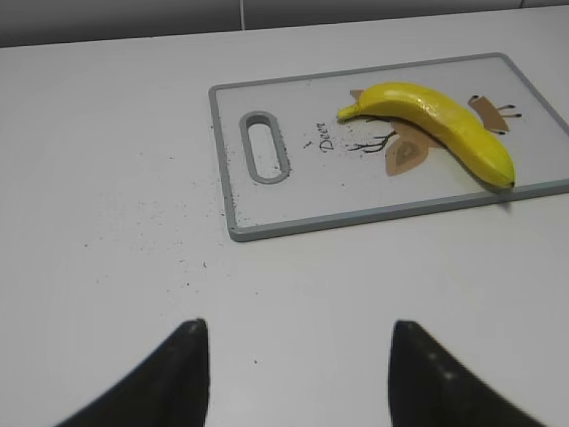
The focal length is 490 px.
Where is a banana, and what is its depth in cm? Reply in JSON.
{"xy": [422, 105], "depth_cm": 48.8}
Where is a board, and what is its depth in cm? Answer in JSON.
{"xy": [302, 171], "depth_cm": 47.3}
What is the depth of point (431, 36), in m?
0.638
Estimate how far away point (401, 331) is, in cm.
11.1
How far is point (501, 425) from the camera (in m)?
0.075
